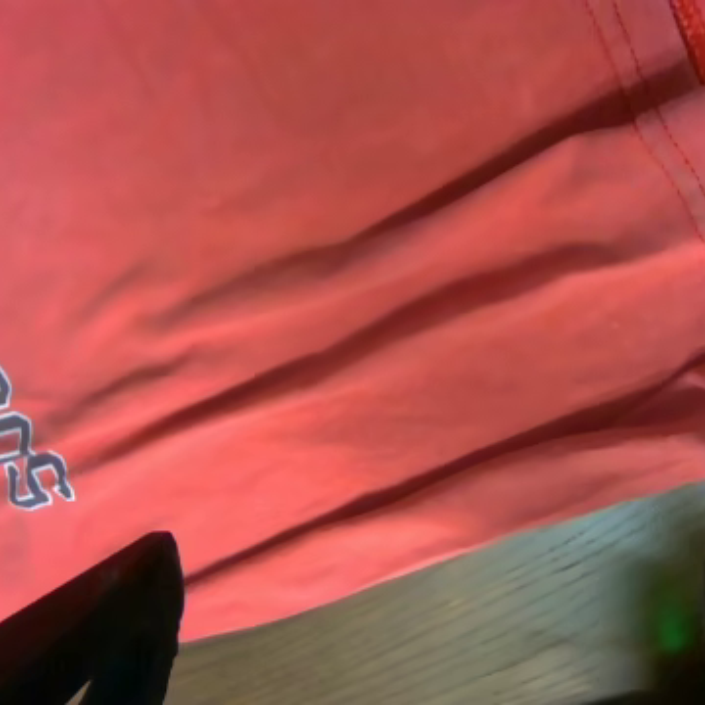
[INFO] TCP to the orange-red garment at <331, 284> along tool axis: 15.1 cm
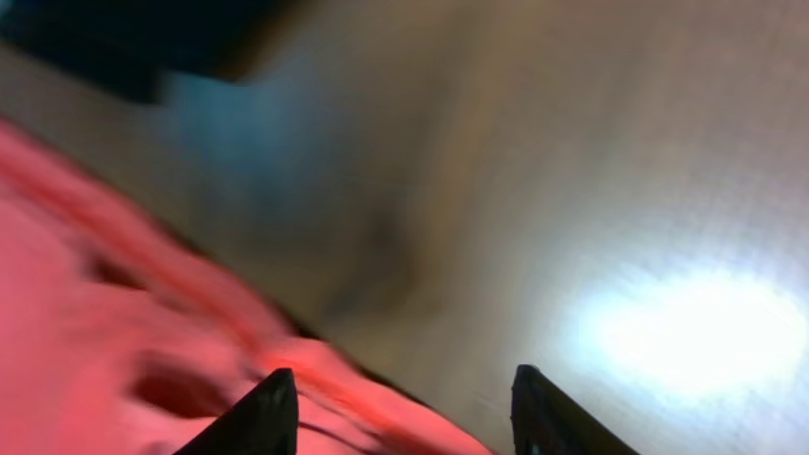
[INFO] TCP to the orange-red garment at <127, 340> along tool axis: 6.1 cm
